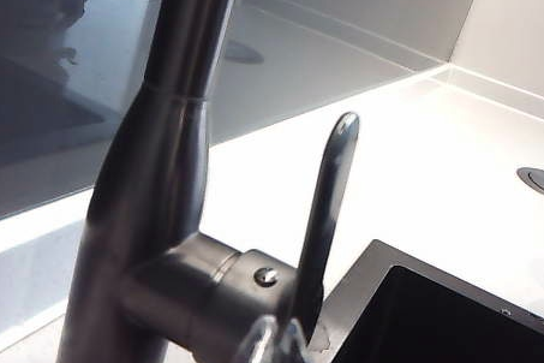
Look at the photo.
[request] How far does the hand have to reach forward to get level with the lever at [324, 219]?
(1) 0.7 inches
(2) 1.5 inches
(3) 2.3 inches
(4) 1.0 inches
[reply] 3
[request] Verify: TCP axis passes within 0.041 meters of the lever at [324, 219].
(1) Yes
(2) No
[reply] 1
